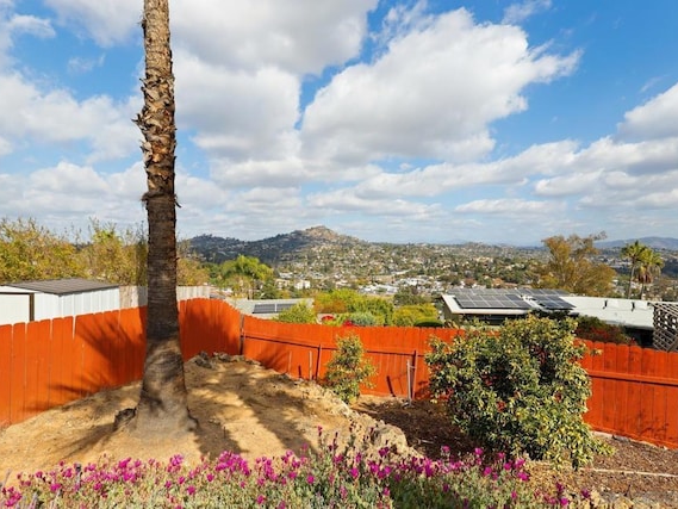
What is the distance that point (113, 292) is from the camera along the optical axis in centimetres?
1132

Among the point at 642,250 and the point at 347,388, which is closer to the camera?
the point at 347,388

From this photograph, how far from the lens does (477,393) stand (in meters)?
6.25

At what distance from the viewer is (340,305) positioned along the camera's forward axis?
141 feet

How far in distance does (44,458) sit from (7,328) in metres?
2.13

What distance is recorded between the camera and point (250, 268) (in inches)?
2877

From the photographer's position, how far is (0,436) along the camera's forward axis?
5989 millimetres

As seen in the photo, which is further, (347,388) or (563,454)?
(347,388)

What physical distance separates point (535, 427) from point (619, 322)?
1746 cm

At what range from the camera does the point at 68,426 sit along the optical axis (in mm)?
6543

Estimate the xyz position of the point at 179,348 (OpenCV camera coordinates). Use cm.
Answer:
(-234, 139, 624)

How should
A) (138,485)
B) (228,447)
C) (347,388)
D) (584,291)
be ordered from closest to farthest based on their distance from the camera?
(138,485) < (228,447) < (347,388) < (584,291)

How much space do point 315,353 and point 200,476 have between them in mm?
8505

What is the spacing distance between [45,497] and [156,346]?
2.93 m

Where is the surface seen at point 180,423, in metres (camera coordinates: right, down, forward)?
(-2.21, 2.37, 5.93)

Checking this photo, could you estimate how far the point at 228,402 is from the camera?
7.84 metres

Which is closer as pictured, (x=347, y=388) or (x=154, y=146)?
(x=154, y=146)

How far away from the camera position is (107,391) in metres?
8.22

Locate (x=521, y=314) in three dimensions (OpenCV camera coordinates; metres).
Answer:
(8.80, 2.89, 20.50)

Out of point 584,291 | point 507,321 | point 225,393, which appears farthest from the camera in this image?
point 584,291

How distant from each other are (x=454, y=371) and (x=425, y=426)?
98.8 inches

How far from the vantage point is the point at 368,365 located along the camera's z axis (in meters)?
10.5

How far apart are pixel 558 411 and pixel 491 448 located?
1101 mm
